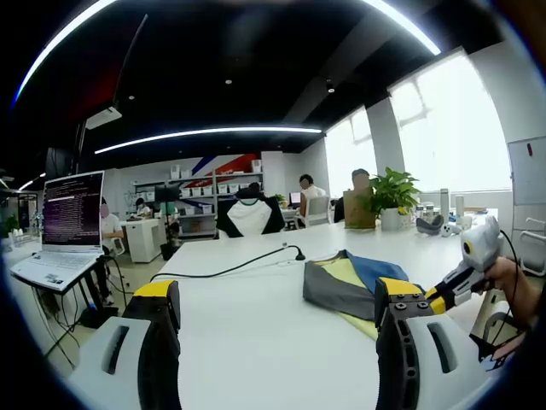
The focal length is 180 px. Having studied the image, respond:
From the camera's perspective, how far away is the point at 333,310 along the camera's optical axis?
30.1 cm

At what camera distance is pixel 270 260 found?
0.66 metres

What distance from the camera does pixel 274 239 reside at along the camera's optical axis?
40.07 inches

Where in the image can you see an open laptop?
(70, 213)

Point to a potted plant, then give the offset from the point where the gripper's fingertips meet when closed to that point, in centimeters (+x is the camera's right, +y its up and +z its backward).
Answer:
(393, 192), offset (64.6, 10.5, -73.3)

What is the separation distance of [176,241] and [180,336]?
4.32 m

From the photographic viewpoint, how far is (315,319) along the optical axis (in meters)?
0.28

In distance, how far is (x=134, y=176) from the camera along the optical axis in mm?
4409

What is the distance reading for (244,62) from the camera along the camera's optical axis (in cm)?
182.0

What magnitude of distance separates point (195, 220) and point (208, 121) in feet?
9.40

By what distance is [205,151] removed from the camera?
16.907 ft

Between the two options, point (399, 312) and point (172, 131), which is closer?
point (399, 312)

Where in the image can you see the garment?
(341, 286)

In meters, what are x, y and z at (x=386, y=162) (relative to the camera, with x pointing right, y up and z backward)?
(1.822, 0.673, -2.612)

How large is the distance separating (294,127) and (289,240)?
3554mm

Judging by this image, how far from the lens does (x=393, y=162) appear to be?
8.022ft

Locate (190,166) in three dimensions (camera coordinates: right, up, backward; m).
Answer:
(-2.748, 1.101, -5.048)

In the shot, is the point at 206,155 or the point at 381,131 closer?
the point at 381,131

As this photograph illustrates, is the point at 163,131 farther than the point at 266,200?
Yes

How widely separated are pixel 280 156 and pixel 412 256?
541.7 centimetres
